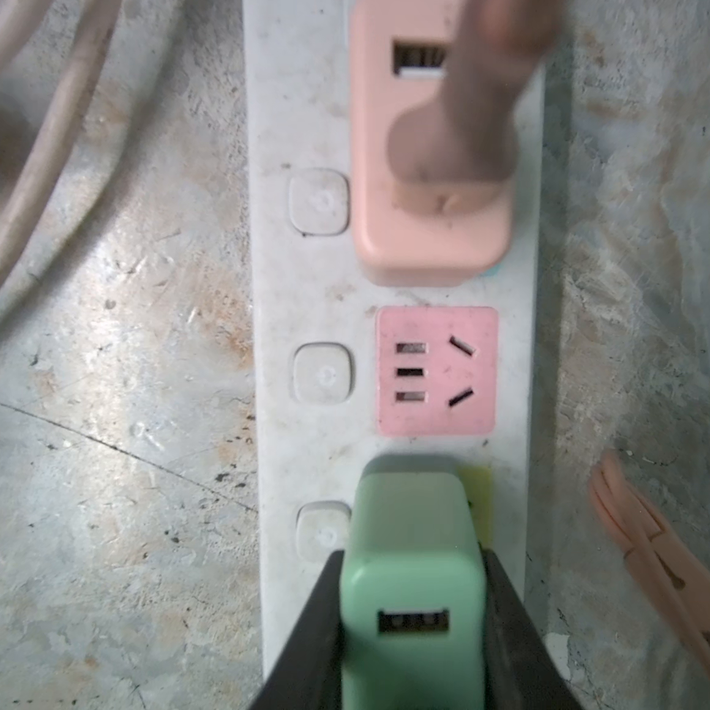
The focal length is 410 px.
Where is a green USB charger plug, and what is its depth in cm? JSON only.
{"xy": [413, 565], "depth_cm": 7.0}
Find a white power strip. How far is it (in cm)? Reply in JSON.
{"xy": [315, 300], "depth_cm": 10.8}
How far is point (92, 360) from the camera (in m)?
0.132
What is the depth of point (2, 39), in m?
0.094
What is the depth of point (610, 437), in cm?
15.4
